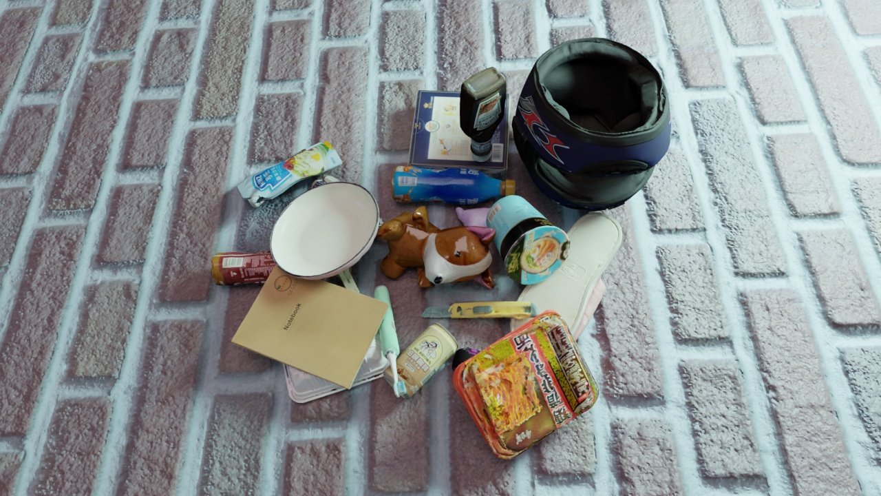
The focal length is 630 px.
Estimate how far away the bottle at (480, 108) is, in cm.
105.6
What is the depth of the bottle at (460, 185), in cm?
113.0
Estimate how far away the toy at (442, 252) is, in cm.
103.2
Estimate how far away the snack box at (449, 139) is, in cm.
119.4
